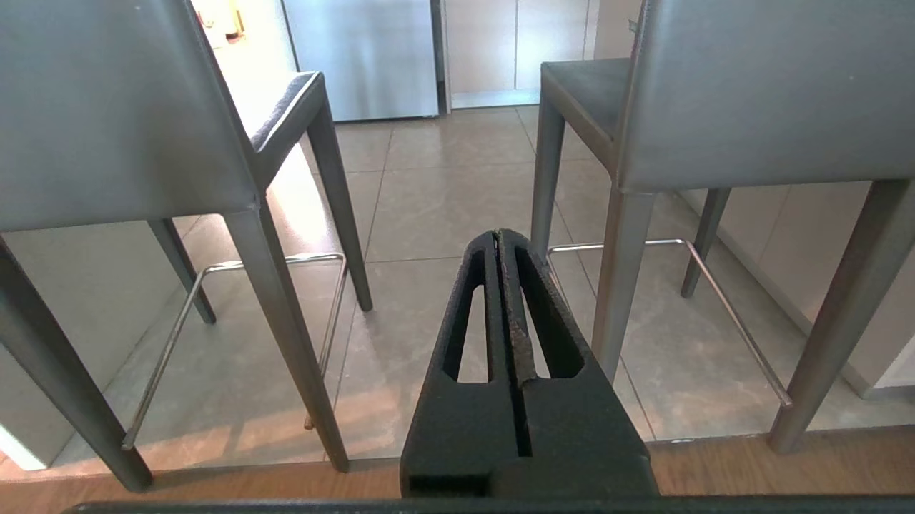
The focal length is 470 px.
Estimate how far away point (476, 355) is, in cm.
101.5
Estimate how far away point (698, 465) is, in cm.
78.4
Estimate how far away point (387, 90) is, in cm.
206.1
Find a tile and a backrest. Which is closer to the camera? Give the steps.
Tile: at (472, 138), depth ≈ 195.6 cm
Backrest: at (125, 150), depth ≈ 44.5 cm
Compare the depths: 44.5 < 195.6
Closer to the camera: backrest
